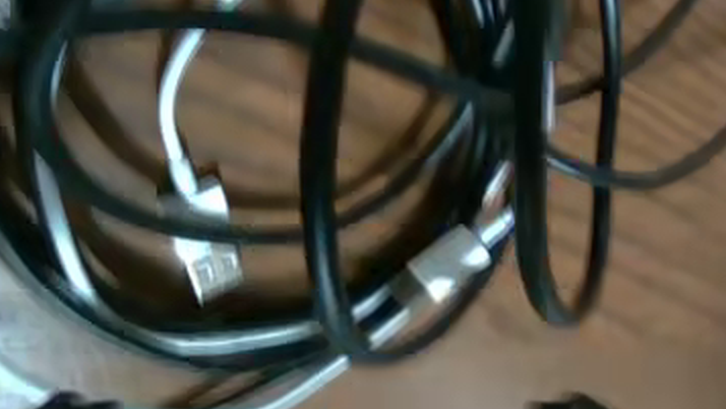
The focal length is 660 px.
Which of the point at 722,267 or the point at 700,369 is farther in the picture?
the point at 700,369

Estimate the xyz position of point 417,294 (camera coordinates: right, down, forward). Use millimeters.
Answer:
(14, 23, 174)

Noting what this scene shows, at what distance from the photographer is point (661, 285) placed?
28.3 cm

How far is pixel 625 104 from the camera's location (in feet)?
0.701

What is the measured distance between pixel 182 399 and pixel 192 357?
21 millimetres

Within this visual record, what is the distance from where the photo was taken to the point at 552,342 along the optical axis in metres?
0.253

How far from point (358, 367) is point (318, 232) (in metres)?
0.124

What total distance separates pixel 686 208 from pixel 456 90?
15.6cm

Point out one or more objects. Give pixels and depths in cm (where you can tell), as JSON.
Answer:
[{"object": "white cable", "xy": [173, 139]}, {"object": "silver plug", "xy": [452, 259], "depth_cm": 17.2}]

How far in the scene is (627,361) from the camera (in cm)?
29.7

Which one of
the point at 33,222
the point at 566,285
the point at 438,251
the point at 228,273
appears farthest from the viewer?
the point at 566,285

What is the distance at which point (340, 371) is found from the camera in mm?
186

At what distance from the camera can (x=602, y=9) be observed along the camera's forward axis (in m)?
0.176

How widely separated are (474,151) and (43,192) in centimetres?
10.7

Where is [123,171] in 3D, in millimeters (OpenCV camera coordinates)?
(-48, -7, 130)

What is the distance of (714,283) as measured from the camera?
0.311 meters

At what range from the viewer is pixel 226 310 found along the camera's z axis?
0.158m

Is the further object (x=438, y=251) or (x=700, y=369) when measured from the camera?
(x=700, y=369)
